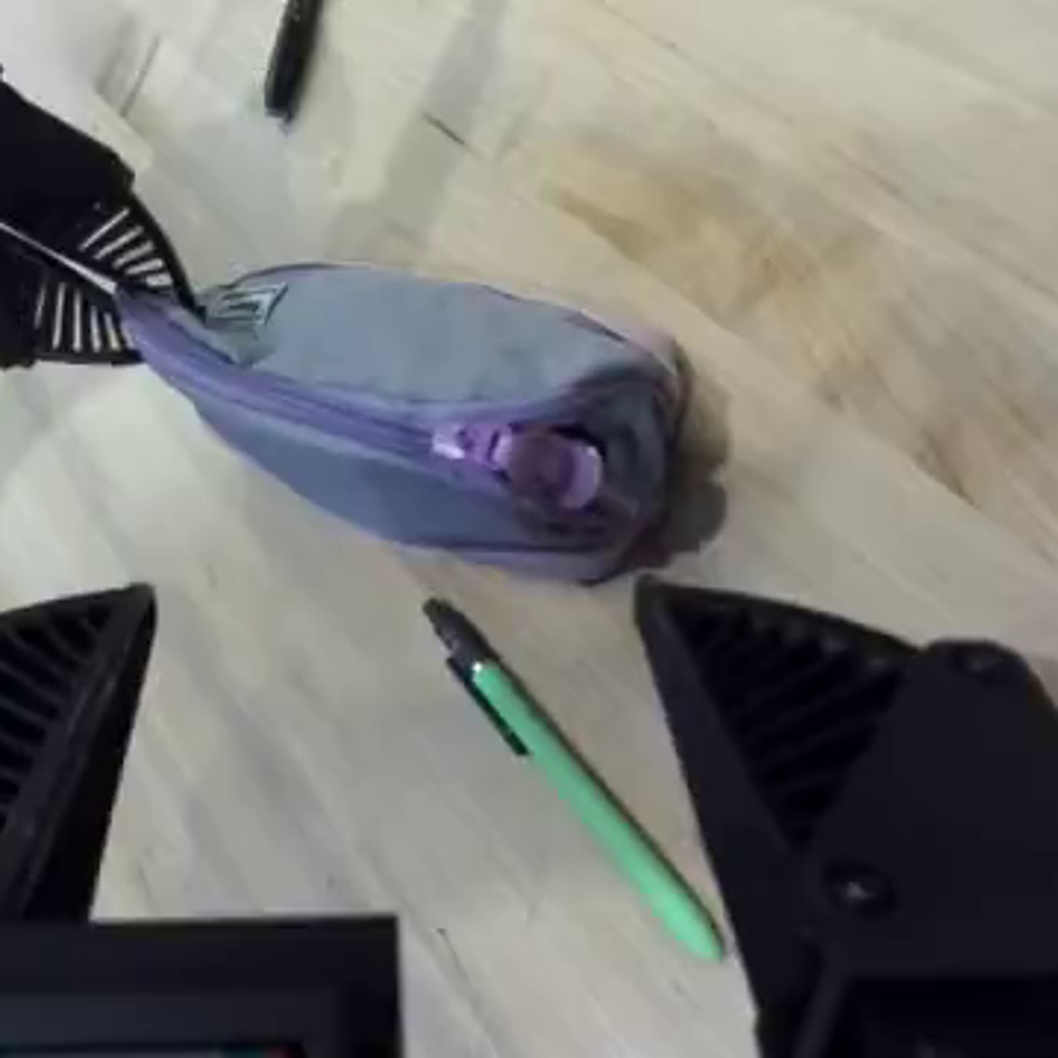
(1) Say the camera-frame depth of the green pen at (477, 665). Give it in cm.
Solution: That's 36.9 cm.
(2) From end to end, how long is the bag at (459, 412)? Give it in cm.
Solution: Approximately 18.6 cm.
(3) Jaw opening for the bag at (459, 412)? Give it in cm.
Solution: I'd put it at 8.0 cm.
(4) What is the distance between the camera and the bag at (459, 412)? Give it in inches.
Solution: The depth is 11.3 in.
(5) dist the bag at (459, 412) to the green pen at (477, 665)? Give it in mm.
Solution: Roughly 115 mm.
